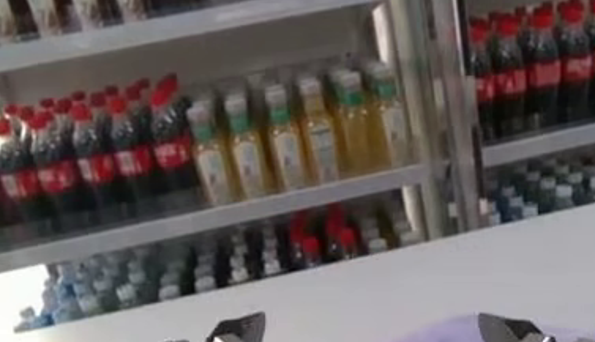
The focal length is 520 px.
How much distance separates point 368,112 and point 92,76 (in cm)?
69.5

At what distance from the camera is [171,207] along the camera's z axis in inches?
40.77

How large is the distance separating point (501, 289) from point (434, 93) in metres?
0.600

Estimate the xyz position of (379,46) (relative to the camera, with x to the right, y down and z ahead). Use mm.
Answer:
(212, -316, 1333)

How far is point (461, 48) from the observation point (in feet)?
2.912

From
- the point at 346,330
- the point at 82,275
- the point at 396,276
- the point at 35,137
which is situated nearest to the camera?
the point at 346,330

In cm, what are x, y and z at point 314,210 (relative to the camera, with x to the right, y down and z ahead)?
(4.3, 9.3, 121.3)

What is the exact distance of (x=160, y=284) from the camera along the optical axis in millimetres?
1118

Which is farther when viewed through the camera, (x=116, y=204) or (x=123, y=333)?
(x=116, y=204)

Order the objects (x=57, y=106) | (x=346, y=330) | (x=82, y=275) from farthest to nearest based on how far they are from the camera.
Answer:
(x=82, y=275) > (x=57, y=106) > (x=346, y=330)

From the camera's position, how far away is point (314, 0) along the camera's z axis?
958 millimetres

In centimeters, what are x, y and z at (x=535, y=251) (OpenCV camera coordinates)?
(21.0, 7.1, 43.8)

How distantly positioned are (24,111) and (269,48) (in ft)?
1.827

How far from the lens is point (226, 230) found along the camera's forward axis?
1.277 m

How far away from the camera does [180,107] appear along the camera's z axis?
1035mm

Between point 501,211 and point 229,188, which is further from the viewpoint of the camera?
point 501,211

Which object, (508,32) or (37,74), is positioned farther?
(37,74)

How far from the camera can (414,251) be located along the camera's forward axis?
48.8 centimetres

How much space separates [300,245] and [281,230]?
15.2 centimetres

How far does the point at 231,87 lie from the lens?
119.2 cm

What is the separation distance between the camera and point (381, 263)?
47.8 cm

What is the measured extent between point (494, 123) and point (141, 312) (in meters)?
0.818

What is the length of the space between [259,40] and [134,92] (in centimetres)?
34.1
